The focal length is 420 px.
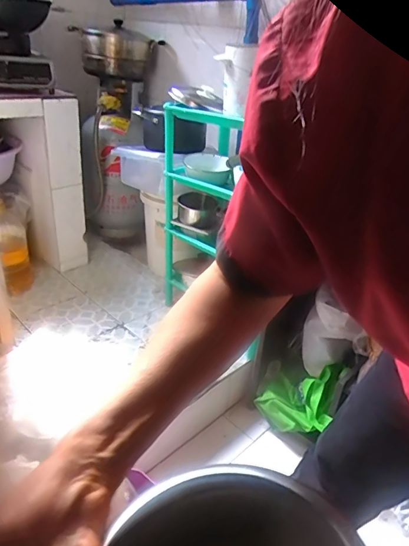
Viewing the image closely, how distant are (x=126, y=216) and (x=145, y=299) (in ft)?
1.626

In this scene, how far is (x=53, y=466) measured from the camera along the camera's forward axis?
294 millimetres

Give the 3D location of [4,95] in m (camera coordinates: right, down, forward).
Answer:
(-0.573, -0.509, 1.196)

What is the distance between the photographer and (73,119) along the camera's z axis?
1.450 metres

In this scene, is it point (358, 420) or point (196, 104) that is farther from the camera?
point (196, 104)

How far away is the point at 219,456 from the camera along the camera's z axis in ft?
3.782

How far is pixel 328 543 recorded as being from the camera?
45.8 cm

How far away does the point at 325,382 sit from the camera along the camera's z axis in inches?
42.60

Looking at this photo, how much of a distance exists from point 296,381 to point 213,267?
0.948 m

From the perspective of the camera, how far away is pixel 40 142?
135.8cm

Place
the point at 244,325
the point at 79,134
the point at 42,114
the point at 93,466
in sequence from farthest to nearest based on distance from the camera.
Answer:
1. the point at 79,134
2. the point at 42,114
3. the point at 244,325
4. the point at 93,466

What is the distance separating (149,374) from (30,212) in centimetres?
137.6

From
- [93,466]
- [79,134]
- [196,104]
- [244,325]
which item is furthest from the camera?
[79,134]

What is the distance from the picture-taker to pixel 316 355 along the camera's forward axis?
115.4cm

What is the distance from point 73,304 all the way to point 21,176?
510mm

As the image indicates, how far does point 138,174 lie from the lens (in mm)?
1419

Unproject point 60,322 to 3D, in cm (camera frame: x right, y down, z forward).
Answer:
(-47.0, 16.1, 136.3)

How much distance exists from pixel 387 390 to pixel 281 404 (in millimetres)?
594

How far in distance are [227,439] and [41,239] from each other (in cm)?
99.0

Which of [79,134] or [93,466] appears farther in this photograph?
[79,134]

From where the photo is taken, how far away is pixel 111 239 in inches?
71.86

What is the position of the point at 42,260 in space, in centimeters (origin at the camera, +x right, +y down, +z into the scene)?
(-62.6, -4.9, 161.1)

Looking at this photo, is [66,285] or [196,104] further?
[66,285]
